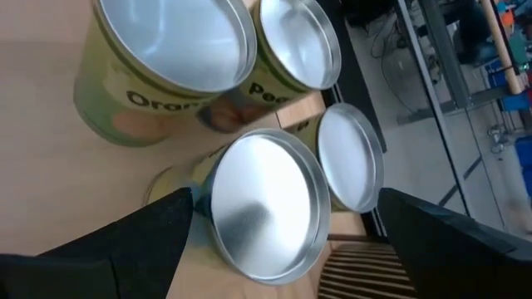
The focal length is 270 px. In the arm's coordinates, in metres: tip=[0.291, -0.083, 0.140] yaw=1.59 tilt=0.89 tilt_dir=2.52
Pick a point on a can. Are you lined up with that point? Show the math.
Can: pixel (170, 49)
Where the gripper would land if lowered vertically: (271, 200)
Gap right in the picture ≈ -0.052 m
Gap up in the picture ≈ 0.053 m
Picture right, in the arm's axes = (cos(yaw), sin(yaw)) = (cos(1.59), sin(1.59)) = (-0.019, 1.000)
Picture up, in the arm's axes = (-sin(yaw), cos(yaw)) = (-1.000, -0.019)
Move = gap right × picture right + gap up × picture up = -0.052 × (-0.019, 1.000) + 0.053 × (-1.000, -0.019) = (-0.052, -0.053) m
Target = tip + move = (0.291, -0.083) + (-0.052, -0.053) = (0.239, -0.136) m
Length of the move = √((-0.052)² + (-0.053)²) = 0.074 m
Lined up (within 0.02 m)? 0.074 ≥ 0.02, so no
